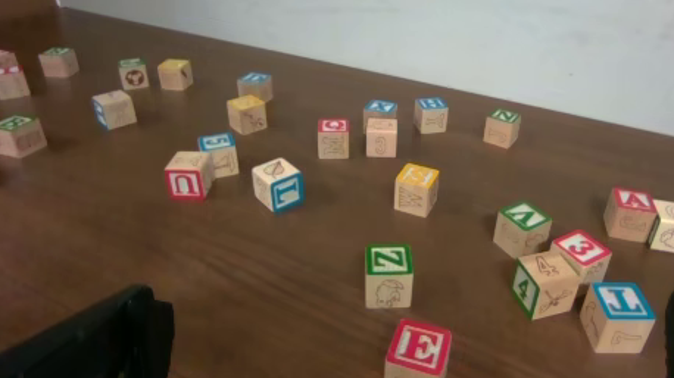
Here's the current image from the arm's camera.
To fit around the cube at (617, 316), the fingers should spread 4.4 cm.
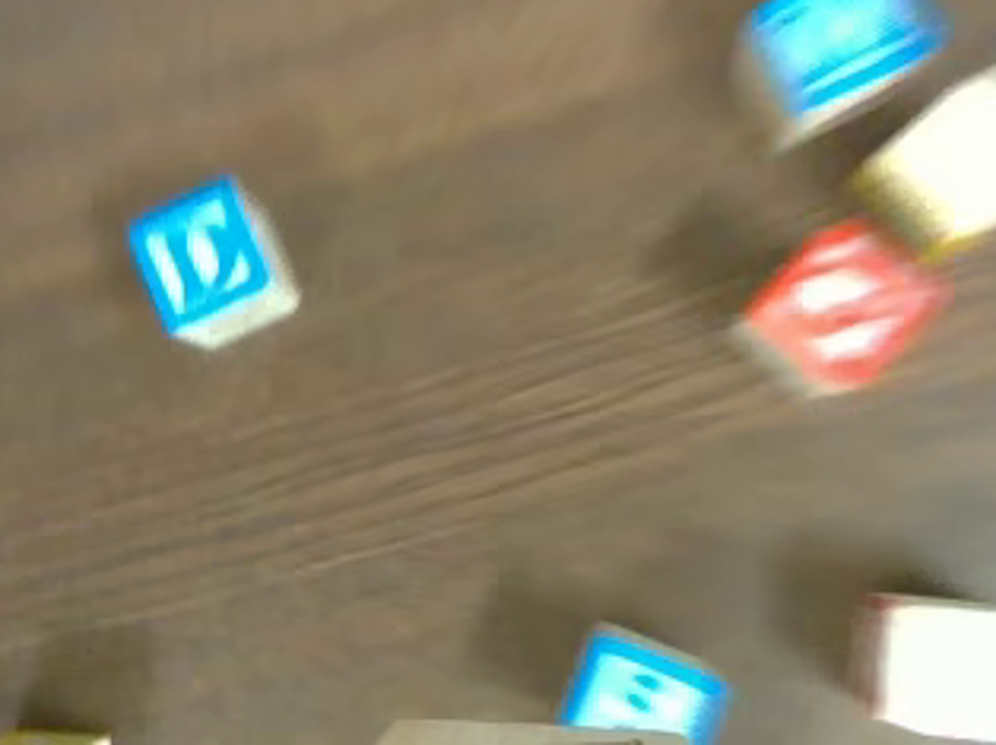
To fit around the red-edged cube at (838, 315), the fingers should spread 4.0 cm.
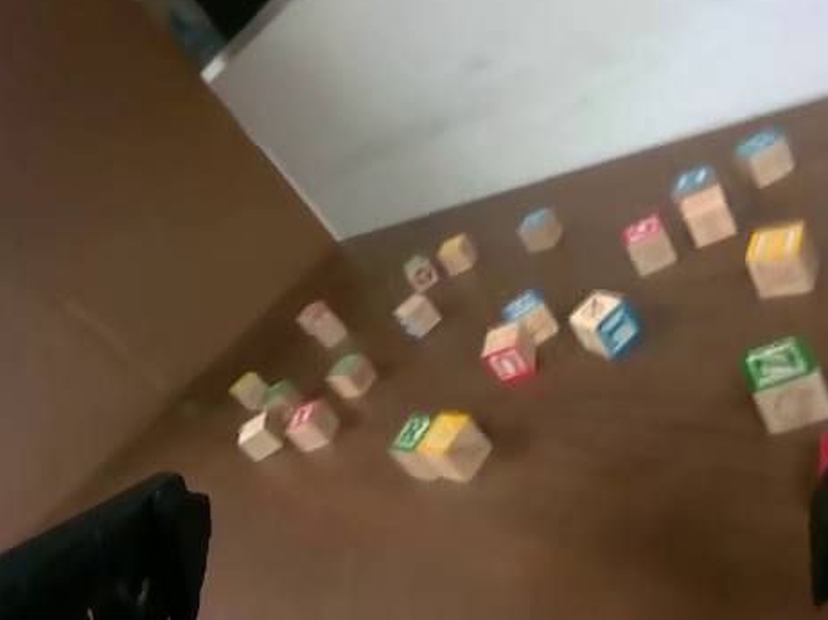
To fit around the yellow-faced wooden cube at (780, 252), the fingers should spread 3.9 cm.
